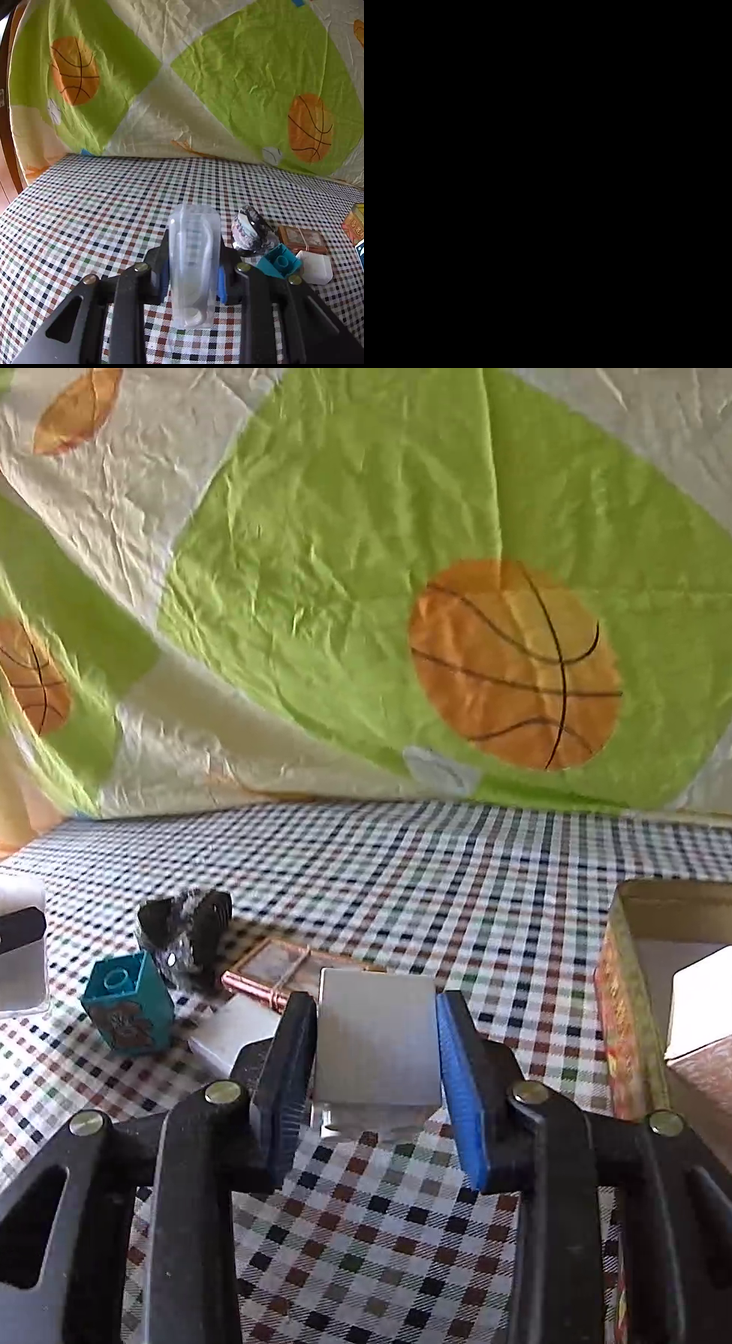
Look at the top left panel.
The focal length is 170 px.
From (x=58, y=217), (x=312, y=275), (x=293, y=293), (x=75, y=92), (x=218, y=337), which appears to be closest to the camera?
(x=293, y=293)

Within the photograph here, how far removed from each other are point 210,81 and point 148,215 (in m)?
0.25

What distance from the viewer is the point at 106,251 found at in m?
0.17

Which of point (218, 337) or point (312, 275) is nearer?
point (218, 337)

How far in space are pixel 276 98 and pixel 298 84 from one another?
2.46 inches

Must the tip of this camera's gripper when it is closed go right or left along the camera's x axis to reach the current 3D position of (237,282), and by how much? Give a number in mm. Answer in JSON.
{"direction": "right", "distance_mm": 19}

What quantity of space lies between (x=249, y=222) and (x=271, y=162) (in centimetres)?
26.8

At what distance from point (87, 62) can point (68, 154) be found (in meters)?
0.24

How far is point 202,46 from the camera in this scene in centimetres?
22.6

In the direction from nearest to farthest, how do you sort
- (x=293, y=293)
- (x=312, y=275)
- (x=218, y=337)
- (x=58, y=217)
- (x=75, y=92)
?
1. (x=293, y=293)
2. (x=218, y=337)
3. (x=312, y=275)
4. (x=58, y=217)
5. (x=75, y=92)

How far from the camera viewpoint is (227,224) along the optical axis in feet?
0.72

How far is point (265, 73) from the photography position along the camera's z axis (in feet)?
0.78

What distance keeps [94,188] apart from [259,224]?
0.25 meters

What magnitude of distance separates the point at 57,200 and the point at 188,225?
0.26m

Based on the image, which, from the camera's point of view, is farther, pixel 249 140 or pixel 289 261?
pixel 249 140

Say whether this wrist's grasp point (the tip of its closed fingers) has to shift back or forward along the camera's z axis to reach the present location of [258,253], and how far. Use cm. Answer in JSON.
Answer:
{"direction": "forward", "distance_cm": 4.2}

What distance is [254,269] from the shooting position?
7.1 centimetres

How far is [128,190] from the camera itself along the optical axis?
0.27m

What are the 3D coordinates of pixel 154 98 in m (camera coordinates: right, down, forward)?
(-0.053, -0.158, 0.296)

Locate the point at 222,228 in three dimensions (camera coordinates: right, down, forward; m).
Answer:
(0.051, 0.060, 0.212)

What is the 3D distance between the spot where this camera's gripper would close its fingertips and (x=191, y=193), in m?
0.15

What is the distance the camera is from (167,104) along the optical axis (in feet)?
1.00

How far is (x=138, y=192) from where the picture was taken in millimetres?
264

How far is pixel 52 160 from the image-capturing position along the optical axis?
1.229ft

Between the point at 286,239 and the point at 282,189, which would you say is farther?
the point at 282,189

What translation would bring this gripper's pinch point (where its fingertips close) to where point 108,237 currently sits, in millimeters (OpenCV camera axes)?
(-96, 23, 55)

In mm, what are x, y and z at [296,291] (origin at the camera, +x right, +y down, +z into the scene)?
(49, 47, 50)
